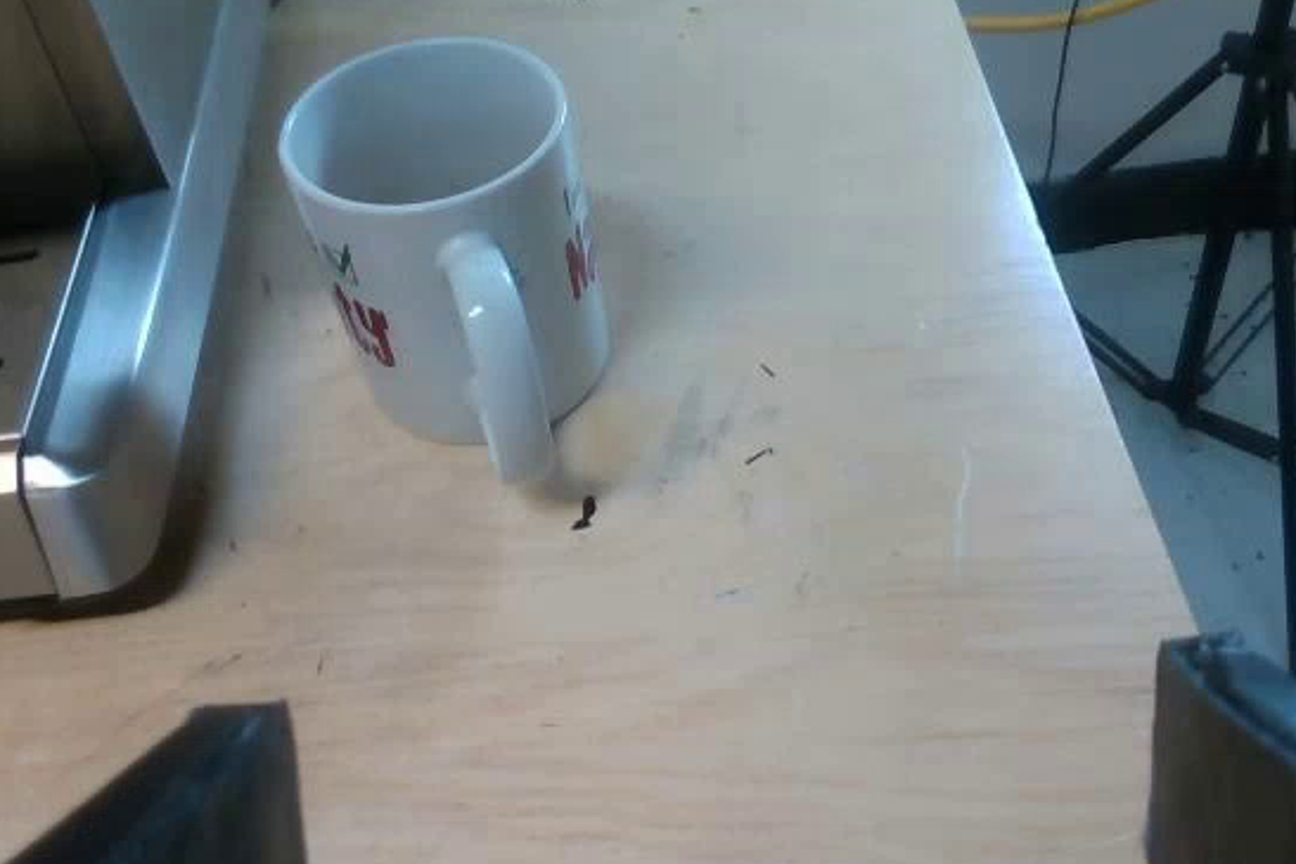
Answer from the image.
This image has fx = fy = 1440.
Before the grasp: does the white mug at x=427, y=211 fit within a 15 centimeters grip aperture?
yes
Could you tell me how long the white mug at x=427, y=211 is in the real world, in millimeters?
Around 122 millimeters long.
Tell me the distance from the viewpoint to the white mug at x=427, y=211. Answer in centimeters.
38.3 centimeters, roughly.
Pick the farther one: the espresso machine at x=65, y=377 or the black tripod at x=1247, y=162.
The black tripod is deeper.
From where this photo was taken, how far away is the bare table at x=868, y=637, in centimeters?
Maybe 39.3 centimeters.
